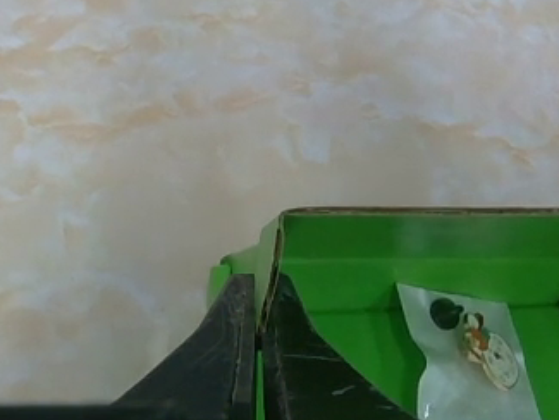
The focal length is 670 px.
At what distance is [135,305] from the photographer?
207mm

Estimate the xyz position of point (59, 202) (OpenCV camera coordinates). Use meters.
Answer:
(-0.072, -0.003, 0.216)

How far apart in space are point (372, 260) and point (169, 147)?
83 millimetres

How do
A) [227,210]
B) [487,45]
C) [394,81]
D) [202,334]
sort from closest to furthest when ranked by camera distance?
[202,334]
[227,210]
[394,81]
[487,45]

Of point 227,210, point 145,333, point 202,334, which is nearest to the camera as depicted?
point 202,334

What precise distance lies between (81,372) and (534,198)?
7.10 inches

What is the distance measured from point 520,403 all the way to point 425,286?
0.150ft

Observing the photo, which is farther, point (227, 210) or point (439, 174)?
point (439, 174)

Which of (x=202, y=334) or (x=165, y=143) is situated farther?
(x=165, y=143)

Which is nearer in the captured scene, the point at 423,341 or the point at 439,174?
the point at 423,341

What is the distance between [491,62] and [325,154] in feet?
0.317

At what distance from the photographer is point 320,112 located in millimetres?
259

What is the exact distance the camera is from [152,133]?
0.236 metres

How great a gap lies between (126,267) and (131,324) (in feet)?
0.061

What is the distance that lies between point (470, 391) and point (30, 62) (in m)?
0.186

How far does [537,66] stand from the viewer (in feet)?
0.985

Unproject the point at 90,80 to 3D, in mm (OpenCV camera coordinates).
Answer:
(-68, -47, 239)

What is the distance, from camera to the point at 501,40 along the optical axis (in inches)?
11.89

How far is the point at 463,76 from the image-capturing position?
28.6 centimetres

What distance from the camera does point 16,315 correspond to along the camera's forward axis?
0.196m

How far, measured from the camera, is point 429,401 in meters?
0.206

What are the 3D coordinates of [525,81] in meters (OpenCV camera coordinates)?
(0.106, -0.056, 0.294)

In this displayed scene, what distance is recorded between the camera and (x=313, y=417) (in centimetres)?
7.5
